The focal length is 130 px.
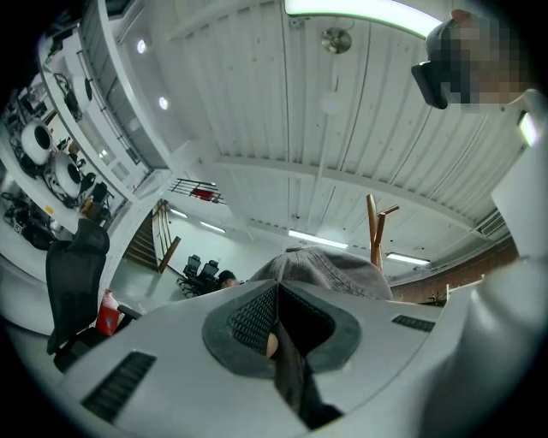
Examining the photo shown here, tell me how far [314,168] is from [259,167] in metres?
0.746

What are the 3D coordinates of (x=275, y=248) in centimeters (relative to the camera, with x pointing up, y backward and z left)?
(-103.7, -421.8, 0.6)

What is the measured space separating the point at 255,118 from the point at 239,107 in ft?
0.802

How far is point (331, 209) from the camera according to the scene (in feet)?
7.191

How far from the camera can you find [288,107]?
43.80 inches

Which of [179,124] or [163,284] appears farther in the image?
[163,284]

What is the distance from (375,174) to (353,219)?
1045 mm

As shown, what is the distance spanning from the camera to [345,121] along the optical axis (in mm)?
1044

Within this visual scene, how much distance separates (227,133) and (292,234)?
2.047 meters

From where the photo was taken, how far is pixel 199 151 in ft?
5.296

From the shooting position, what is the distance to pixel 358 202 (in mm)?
1839

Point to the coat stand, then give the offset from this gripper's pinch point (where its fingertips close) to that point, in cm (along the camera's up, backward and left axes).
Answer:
[374, 235], offset (-0.1, -21.5, -28.4)

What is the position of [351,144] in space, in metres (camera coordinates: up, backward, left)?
(0.819, -1.209, -0.847)

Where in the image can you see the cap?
(330, 269)

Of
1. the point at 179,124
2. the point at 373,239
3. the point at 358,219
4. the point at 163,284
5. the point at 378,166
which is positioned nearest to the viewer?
the point at 373,239

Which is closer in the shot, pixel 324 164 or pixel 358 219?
pixel 324 164

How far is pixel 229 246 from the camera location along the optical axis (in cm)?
432.2

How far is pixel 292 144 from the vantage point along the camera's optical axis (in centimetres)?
147.1

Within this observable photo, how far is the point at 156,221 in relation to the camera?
367.7cm
